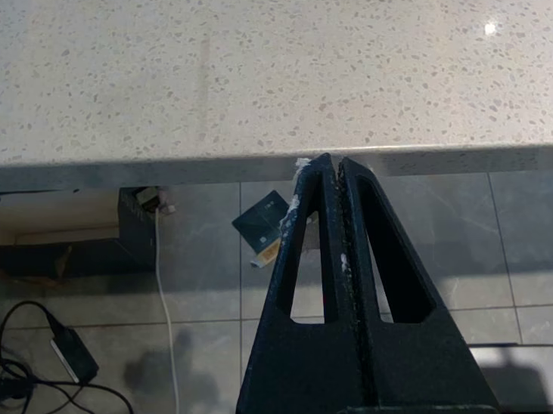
Tell me the distance between the camera and point (482, 185). Give it in cm. Leave out the unit.
Answer:
118.6
Which sits closer to the camera, point (12, 49) or point (188, 245), in this frame?
Answer:
point (12, 49)
nearer the camera? point (149, 330) or point (359, 26)
Answer:
point (359, 26)
Let me check the distance from point (149, 330) to point (194, 75). Give it in cm. Leave out the unit.
Answer:
94.0
How much distance lies between point (448, 143) and point (12, 49), point to point (cm)? Leave out the unit.
Answer:
27.0
